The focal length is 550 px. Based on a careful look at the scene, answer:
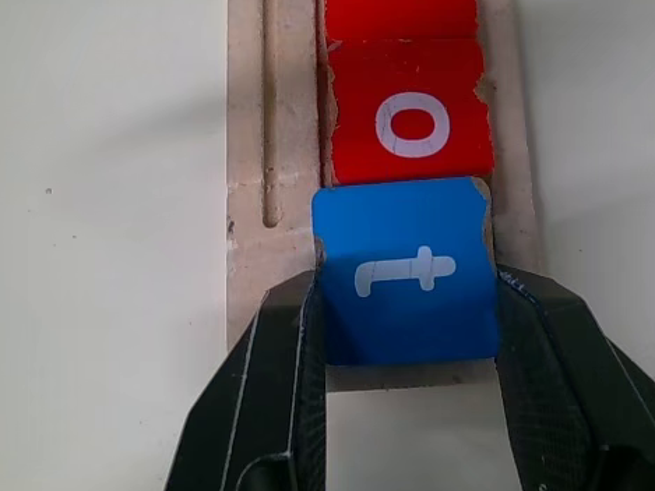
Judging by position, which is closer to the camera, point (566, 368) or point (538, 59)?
point (566, 368)

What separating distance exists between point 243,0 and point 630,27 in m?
0.093

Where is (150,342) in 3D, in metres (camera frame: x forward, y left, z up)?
(0.122, 0.039, -0.021)

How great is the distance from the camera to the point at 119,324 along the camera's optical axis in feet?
0.407

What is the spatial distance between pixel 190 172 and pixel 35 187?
0.038 meters

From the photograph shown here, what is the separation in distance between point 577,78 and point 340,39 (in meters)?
0.059

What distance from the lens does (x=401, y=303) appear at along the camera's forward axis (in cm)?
9.2

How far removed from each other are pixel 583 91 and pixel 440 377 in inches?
3.00

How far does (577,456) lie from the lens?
60 millimetres

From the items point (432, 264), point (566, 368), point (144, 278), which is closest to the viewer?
point (566, 368)

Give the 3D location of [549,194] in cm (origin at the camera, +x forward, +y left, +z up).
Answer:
(12.1, -5.0, 1.1)

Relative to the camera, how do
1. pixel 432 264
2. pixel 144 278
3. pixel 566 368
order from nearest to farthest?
pixel 566 368, pixel 432 264, pixel 144 278

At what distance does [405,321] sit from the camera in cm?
9.2

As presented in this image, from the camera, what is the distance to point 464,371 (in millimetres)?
104

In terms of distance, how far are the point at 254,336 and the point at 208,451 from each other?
0.017 meters

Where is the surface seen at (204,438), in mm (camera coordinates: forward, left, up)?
(63, 14, -22)

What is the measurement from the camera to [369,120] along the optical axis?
10.7 cm

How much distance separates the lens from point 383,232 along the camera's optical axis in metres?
0.095

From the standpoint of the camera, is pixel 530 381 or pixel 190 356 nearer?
pixel 530 381

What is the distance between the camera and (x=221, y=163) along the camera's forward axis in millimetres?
129

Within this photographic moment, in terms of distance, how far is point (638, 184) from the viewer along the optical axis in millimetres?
121

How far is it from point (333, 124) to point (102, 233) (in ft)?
0.196

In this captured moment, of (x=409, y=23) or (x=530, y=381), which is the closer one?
(x=530, y=381)
